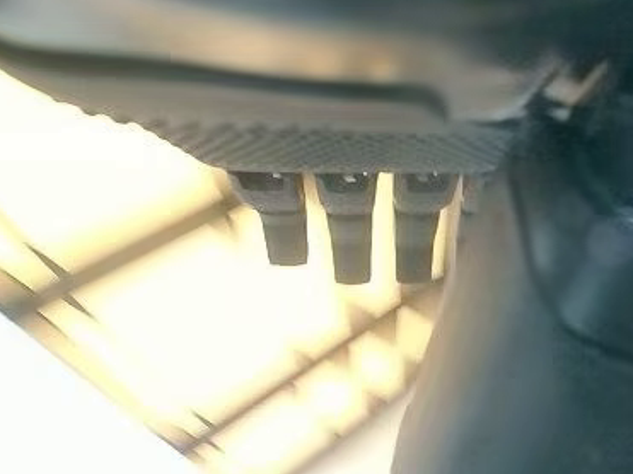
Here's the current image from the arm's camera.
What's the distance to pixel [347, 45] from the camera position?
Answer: 2.0 inches, roughly.
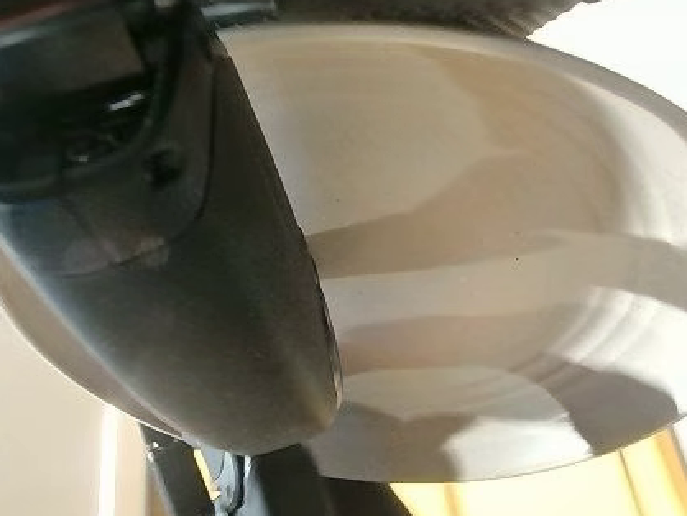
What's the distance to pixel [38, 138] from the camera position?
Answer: 2.0 inches, roughly.
